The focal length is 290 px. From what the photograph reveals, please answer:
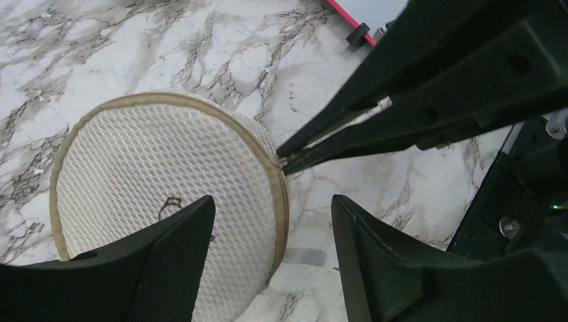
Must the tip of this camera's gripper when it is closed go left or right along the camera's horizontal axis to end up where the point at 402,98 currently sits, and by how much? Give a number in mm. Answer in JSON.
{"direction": "right", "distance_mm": 54}

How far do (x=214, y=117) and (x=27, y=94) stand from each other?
0.998 feet

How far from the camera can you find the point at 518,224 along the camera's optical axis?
1.173 feet

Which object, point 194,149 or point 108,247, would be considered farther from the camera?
point 194,149

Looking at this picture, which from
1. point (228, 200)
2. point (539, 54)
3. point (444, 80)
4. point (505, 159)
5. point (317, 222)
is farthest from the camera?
point (505, 159)

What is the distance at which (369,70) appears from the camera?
123 mm

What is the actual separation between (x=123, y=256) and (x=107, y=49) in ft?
1.228

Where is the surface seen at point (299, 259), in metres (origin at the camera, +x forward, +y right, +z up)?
(0.310, 0.013, -0.102)

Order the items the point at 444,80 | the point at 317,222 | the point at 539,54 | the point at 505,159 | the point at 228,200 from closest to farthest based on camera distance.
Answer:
the point at 539,54 < the point at 444,80 < the point at 228,200 < the point at 317,222 < the point at 505,159

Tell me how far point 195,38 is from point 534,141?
1.604 feet

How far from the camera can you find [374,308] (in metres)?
0.082

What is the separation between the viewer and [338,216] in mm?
131

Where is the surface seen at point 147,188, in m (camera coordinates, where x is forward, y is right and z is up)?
(0.168, -0.081, -0.014)

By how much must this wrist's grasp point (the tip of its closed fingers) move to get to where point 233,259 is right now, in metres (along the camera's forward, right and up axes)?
(0.011, -0.022, -0.034)

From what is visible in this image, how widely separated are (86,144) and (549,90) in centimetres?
21.4

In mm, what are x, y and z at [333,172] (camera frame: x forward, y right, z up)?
(348, 56, -9)

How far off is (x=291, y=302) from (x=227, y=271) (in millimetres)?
161

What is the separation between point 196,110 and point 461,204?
34.7cm

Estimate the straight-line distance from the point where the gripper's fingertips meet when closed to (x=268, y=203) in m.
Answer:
0.008

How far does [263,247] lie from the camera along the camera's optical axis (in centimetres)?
15.6

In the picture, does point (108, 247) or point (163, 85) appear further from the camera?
point (163, 85)

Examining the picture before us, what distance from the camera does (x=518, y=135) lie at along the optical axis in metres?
0.407

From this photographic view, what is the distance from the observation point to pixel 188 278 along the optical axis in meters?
0.108

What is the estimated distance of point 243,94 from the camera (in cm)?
36.4

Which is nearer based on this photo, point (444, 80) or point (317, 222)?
point (444, 80)

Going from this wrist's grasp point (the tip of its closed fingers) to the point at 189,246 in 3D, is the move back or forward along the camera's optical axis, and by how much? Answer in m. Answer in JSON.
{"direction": "back", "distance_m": 0.039}

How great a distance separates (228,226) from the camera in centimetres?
16.1
